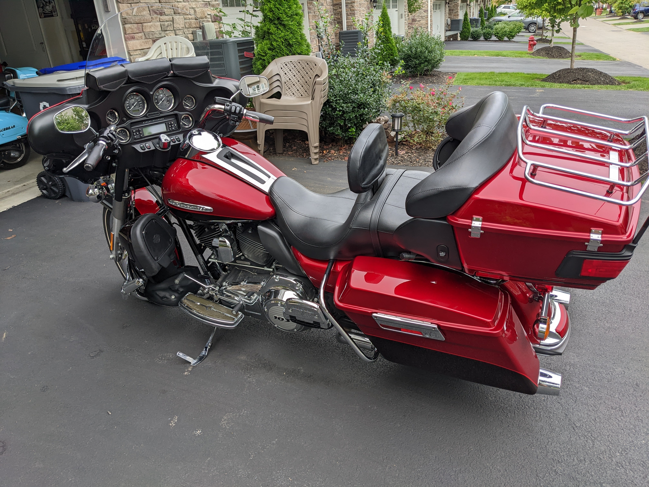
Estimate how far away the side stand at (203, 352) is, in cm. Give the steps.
Opposite edges: (177, 355), (216, 328)
True span ≈ 22.8 cm
Span in the image = √((216 − 177)² + (355 − 328)²) = 47 px
Focal length ≈ 510 px
Depth = focal length × true span / span in the image = 510 × 22.8 / 47 = 247.4 cm
